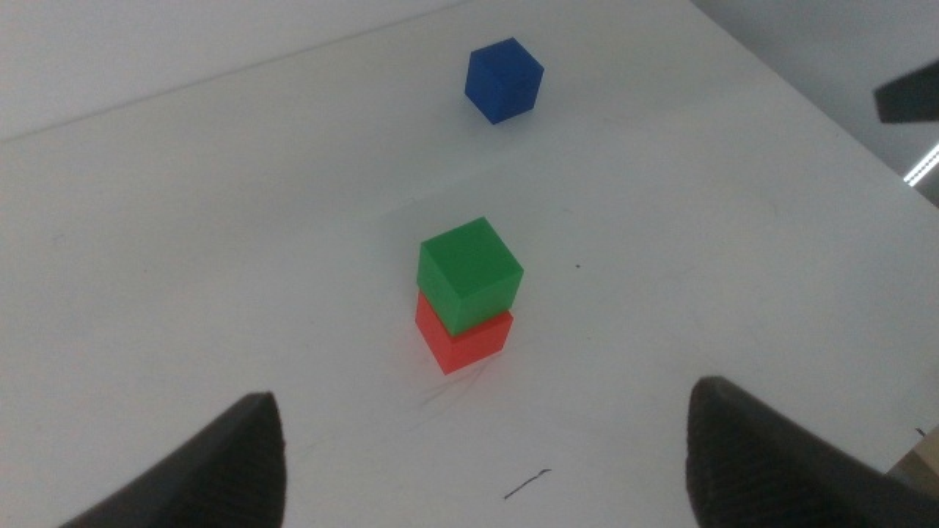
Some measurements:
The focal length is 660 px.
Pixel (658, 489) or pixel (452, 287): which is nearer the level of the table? pixel (658, 489)
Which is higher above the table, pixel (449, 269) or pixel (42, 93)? pixel (449, 269)
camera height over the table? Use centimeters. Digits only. 46.0
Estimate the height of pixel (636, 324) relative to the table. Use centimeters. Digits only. 0.0
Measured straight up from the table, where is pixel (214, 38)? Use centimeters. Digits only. 5.4
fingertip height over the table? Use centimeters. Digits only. 34.7
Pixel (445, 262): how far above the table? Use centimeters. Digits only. 10.0
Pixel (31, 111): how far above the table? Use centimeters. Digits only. 3.3
